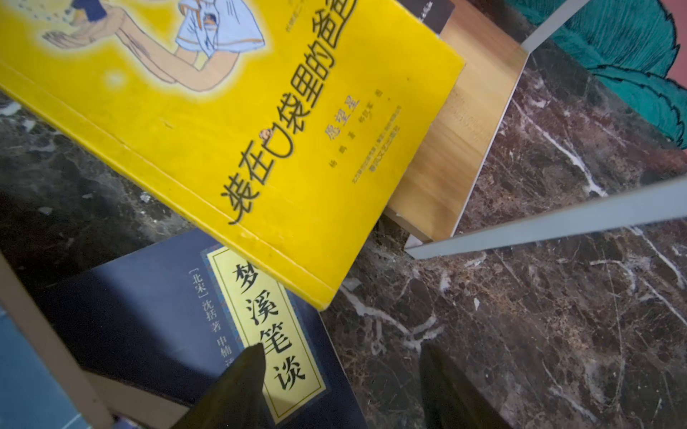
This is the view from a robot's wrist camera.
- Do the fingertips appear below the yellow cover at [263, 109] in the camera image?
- Yes.
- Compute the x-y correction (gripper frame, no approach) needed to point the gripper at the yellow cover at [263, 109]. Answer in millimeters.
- Move 34 millimeters left and 81 millimeters up.
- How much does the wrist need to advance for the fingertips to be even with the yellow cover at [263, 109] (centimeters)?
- 6.1 centimeters.
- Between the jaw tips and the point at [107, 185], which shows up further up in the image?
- In the image, the point at [107, 185] appears further up.
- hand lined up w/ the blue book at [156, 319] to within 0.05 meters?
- No
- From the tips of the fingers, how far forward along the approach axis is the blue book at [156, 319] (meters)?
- Roughly 0.026 meters ahead of the tips.
